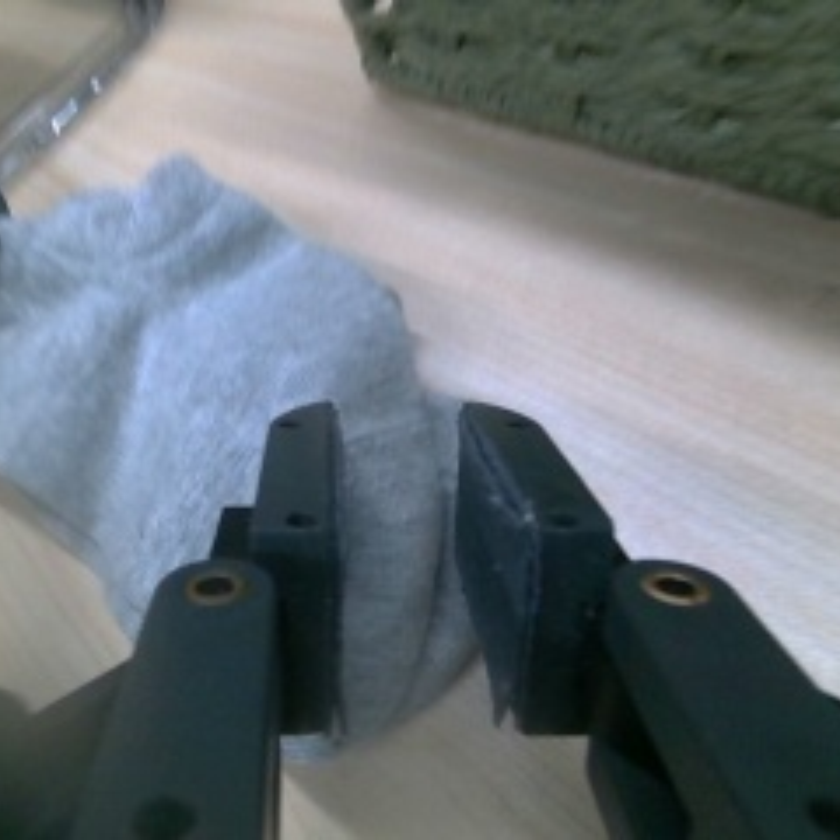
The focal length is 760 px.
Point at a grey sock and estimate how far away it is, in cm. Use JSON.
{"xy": [169, 351], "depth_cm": 15.2}
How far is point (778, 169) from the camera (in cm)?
13.3
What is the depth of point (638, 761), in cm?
6.4
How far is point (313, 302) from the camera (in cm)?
14.1
